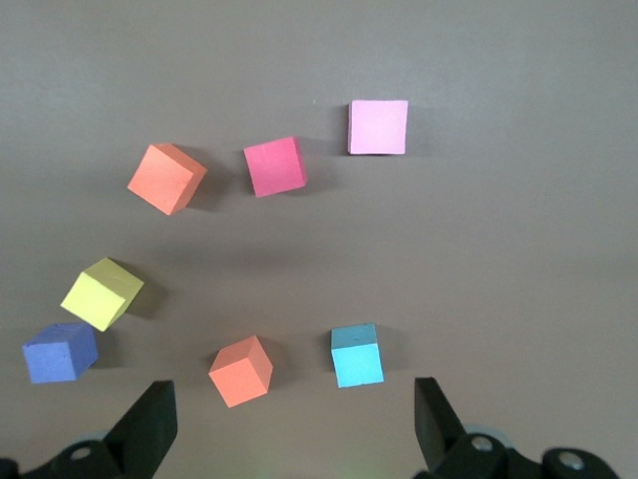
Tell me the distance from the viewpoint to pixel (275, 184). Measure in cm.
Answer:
That's 47.5 cm.
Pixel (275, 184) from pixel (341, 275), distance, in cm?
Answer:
16.4 cm or so.
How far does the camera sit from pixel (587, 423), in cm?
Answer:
Maybe 60.7 cm.
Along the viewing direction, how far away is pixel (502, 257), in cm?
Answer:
Around 54.6 cm.
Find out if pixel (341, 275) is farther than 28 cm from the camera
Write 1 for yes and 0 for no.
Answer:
1
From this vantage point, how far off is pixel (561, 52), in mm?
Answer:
Around 477 mm.
